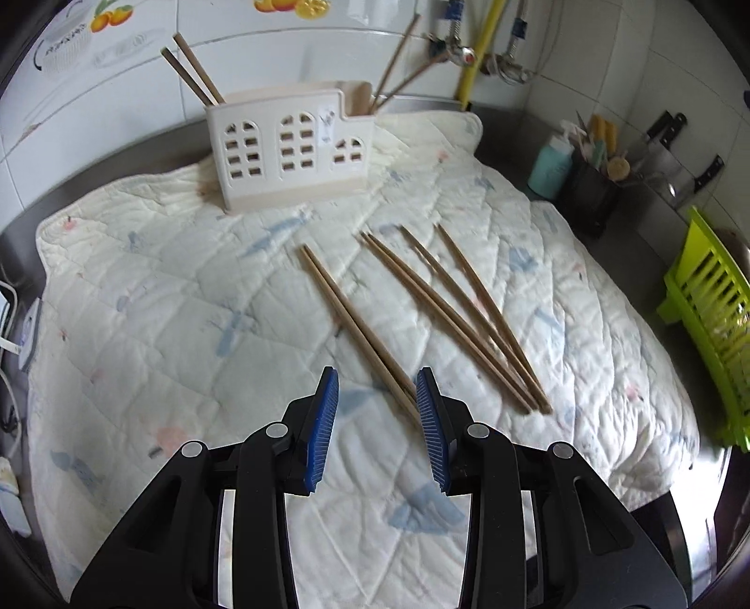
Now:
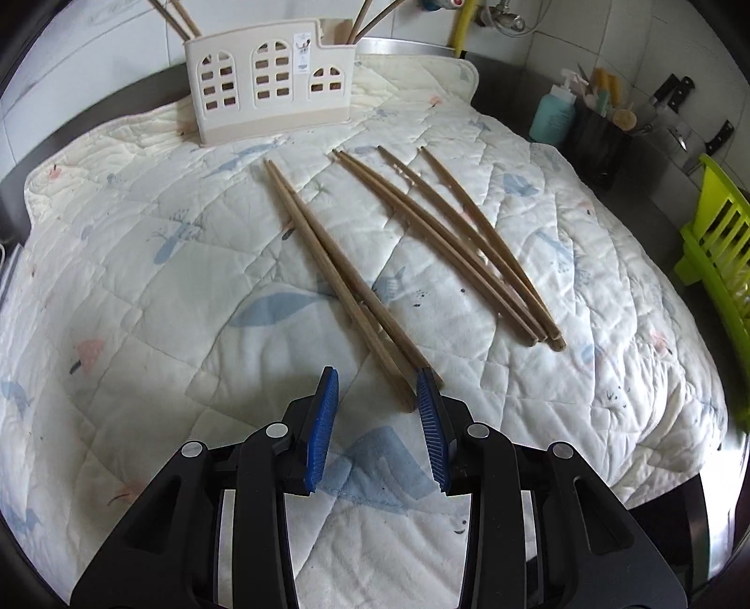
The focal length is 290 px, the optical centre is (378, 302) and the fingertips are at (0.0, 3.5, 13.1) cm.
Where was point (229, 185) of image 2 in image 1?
[270, 271]
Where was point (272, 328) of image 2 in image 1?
[343, 419]
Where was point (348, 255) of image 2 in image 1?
[392, 353]
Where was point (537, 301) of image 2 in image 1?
[532, 379]
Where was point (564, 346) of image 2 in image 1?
[551, 411]
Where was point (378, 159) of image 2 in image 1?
[402, 241]
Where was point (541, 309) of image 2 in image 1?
[535, 386]
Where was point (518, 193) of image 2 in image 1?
[521, 269]
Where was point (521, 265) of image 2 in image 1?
[521, 347]
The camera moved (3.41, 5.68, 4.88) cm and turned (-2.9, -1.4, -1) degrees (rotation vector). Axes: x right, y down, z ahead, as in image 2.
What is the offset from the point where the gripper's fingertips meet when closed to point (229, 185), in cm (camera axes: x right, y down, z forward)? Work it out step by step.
Same point in image 1: (270, 271)
Lens distortion: too large to triangulate
Depth by eye ~ 21.3 cm
Right of the camera ~ -12.9 cm
Down from the camera ~ -10.2 cm
From the fingertips = (right, down, depth) - fingertips = (-12.9, -10.2, 21.3) - (0.0, 3.5, 13.1) = (-12.9, -13.7, 8.2) cm
Would closing now pinch that exact spot? no
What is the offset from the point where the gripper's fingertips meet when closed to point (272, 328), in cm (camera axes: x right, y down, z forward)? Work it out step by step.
Same point in image 1: (343, 419)
Lens distortion: small
With the camera's turn undone = (343, 419) rotated by (2.9, 1.4, 1) degrees = (349, 401)
Parallax in x = 349 - 272 = 77 px
Pixels from centre = 349 - 378 = -29 px
Depth = (focal length * move right - pixels from centre * move ahead) / parallax = (290 * 3.41 - (-29) * 4.88) / 77 = (988.9 - (-141.52)) / 77 = 1130.42 / 77 = 14.7 cm
Right of the camera ~ -5.7 cm
Down from the camera ~ 1.4 cm
From the fingertips = (right, down, depth) - fingertips = (-5.7, 1.4, 14.7) - (0.0, 3.5, 13.1) = (-5.7, -2.1, 1.6) cm
Would closing now pinch that exact spot? no
